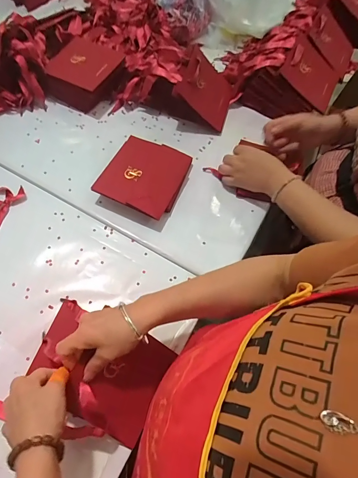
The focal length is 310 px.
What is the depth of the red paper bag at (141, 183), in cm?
59.2
